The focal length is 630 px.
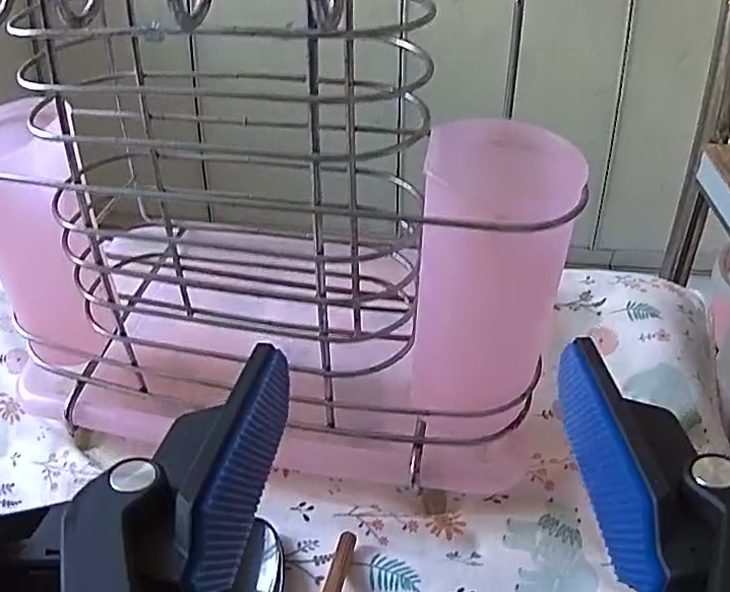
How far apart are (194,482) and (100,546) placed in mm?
18

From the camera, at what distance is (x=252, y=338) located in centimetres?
33.4

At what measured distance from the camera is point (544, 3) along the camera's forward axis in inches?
36.82

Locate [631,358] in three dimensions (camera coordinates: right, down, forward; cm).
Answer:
(15.4, 4.1, 34.4)

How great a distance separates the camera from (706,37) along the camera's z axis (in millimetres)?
912

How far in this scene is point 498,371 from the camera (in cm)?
24.7

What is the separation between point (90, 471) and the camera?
0.974 ft

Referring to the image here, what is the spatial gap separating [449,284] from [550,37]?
908mm

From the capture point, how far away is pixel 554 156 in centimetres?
21.5

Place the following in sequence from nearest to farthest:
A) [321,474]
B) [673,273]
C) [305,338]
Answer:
[321,474]
[305,338]
[673,273]

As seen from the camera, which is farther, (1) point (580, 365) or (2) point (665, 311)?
(2) point (665, 311)

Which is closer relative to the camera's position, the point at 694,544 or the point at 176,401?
the point at 694,544

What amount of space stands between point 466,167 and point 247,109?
3.318 feet

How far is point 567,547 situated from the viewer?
26.7 cm

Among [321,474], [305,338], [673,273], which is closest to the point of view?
[321,474]

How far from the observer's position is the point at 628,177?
3.617ft

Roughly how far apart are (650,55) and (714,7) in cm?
15.0

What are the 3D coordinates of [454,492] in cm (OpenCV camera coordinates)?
(4.2, 9.9, 29.9)

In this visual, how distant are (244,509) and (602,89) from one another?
42.83 inches

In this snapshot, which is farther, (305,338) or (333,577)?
(305,338)

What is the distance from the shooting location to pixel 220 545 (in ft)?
0.265

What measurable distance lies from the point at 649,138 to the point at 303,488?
3.299 feet

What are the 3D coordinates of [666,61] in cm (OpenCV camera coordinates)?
(52.8, -40.2, 95.3)
